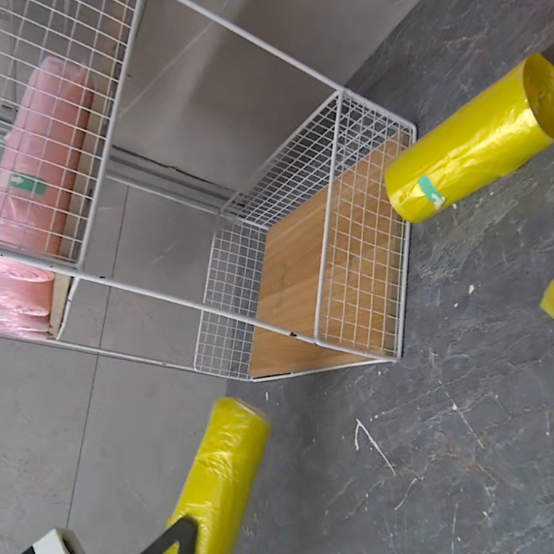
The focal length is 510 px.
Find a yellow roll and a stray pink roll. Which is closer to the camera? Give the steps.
Yellow roll: pixel (514, 120), depth ~ 30.0 cm
Stray pink roll: pixel (12, 294), depth ~ 40.4 cm
Compare the depths: 30.0 < 40.4
Closer to the camera: yellow roll
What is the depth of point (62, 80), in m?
0.339
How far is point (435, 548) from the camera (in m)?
0.344
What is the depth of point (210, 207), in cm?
88.1
